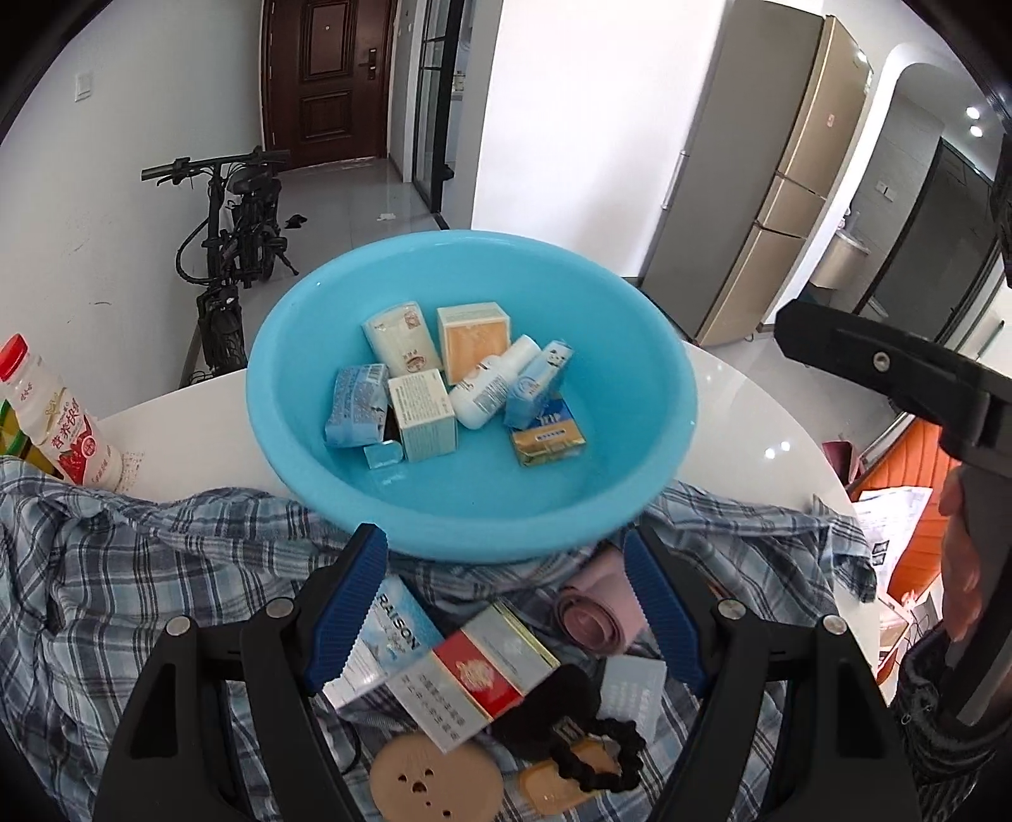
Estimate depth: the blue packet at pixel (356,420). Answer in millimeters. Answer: 266
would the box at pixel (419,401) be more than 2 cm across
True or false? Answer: true
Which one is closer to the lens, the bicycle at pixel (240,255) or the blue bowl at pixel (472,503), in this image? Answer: blue bowl
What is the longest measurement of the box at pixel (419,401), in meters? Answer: 0.067
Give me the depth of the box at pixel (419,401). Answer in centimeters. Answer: 28.7
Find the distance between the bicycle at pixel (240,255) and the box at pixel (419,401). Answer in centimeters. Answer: 146.8
